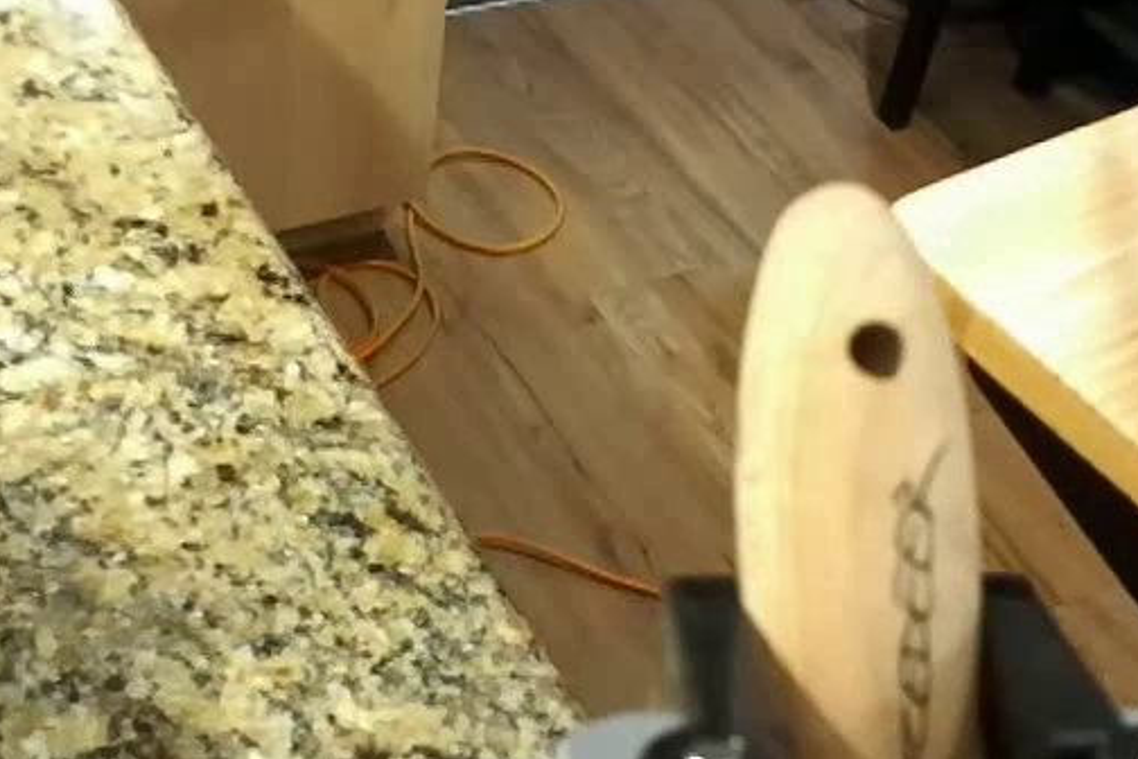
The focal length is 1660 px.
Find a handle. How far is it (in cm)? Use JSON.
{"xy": [859, 554], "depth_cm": 14.8}
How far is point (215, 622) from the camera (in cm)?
41.5
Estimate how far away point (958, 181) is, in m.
0.527
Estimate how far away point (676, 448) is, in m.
1.705
